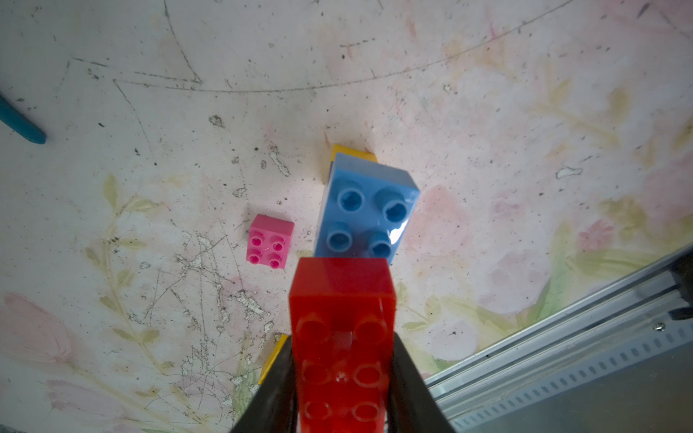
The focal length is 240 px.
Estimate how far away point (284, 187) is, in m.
0.189
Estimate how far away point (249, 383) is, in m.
0.306
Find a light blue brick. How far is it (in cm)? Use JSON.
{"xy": [371, 193], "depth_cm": 8.5}
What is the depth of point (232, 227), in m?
0.205
